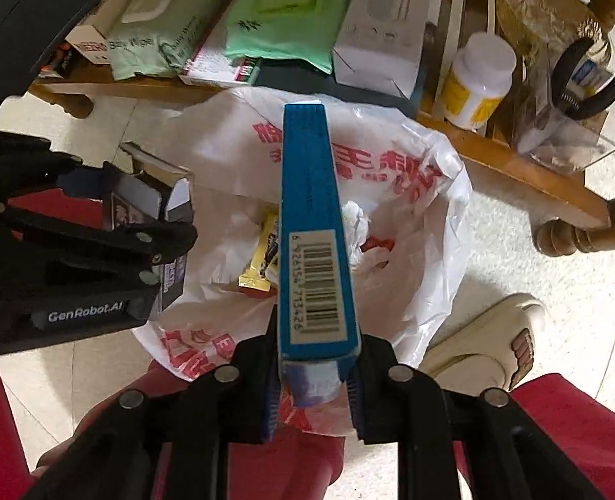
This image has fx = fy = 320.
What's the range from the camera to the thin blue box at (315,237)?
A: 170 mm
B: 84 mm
B: 84 mm
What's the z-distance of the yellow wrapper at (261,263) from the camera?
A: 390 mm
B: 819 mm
A: 390 mm
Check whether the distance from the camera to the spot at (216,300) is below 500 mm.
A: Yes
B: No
A: Yes
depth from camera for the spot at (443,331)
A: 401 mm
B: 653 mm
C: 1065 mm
A: 401 mm
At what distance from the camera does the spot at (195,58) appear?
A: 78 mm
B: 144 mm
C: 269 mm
C: 269 mm
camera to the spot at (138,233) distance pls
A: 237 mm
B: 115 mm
B: 115 mm
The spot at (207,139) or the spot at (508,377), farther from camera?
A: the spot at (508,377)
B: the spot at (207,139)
A: the spot at (508,377)
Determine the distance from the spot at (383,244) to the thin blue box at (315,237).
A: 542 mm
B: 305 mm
B: 305 mm
